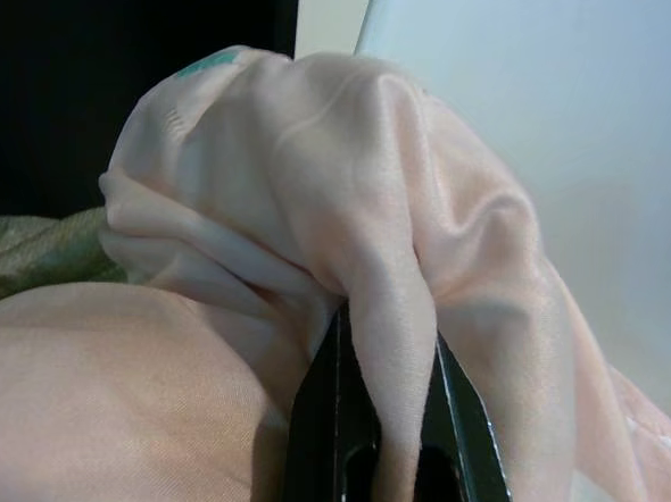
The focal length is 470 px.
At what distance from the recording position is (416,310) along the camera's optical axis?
7.2 cm

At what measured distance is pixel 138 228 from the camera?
126mm

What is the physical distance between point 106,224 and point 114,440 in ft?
0.26

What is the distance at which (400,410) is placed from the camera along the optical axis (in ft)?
0.22

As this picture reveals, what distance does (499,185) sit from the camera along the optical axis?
3.93 inches

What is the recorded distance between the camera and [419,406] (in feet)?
0.22

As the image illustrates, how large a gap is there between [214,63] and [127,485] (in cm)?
11.5

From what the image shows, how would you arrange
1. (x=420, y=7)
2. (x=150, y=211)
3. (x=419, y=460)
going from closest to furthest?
(x=419, y=460) → (x=150, y=211) → (x=420, y=7)

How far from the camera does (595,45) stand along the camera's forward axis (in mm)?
301

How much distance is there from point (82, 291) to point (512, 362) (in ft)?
0.30

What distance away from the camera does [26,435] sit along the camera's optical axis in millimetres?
65

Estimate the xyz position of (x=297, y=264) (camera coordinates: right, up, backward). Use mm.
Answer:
(-9, -3, -104)

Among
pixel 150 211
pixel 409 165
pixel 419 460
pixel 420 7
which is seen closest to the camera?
pixel 419 460

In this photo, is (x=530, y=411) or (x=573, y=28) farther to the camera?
(x=573, y=28)

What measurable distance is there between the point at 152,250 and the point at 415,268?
3.08 inches

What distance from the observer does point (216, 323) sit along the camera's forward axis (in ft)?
0.33

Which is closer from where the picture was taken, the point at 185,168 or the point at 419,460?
the point at 419,460

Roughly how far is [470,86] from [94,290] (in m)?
0.26

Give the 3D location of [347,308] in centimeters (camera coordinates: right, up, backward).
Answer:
(0.2, -1.0, -8.5)

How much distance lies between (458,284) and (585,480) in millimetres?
56

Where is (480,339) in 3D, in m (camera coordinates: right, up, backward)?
(0.028, -0.017, -0.089)

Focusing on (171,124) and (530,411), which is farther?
(171,124)

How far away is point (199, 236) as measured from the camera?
11.8 cm
